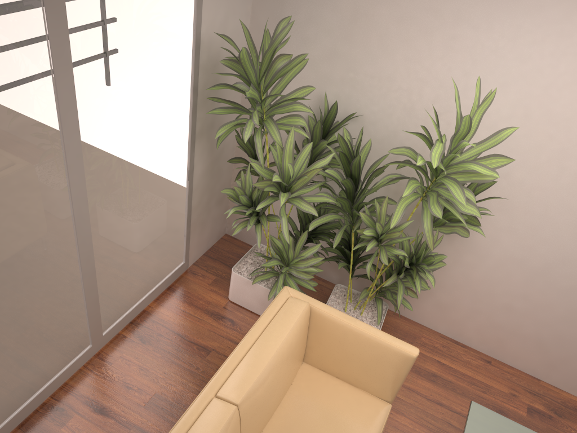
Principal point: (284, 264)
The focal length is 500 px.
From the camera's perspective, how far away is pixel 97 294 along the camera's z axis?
303 centimetres

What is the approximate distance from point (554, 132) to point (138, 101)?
2338 mm

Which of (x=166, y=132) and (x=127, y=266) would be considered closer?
(x=166, y=132)

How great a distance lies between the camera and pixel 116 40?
230 centimetres

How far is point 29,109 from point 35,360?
1.42 metres

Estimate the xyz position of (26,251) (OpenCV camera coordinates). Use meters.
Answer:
(-1.22, -0.06, 2.35)

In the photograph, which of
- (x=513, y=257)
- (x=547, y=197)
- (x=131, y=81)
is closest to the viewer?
(x=131, y=81)

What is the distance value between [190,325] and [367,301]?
4.26 ft

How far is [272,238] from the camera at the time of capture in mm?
3244

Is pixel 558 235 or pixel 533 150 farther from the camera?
pixel 558 235

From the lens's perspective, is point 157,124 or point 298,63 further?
point 157,124

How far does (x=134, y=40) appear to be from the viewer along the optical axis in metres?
2.41

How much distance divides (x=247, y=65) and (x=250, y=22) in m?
0.91

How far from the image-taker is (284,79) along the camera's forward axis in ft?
9.24

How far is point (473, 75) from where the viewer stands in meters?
2.89

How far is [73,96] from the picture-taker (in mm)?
2200

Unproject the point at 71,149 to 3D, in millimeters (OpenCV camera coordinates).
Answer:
(-996, -541, 2327)

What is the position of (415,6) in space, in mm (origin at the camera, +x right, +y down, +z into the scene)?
(745, -1470, 2832)

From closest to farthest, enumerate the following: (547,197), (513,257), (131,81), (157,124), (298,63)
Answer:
(131,81) < (298,63) < (157,124) < (547,197) < (513,257)

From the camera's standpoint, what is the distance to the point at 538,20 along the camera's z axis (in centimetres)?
261

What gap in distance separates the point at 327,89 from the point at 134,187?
143cm

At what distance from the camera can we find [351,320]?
9.32 feet

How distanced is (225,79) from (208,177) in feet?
2.38
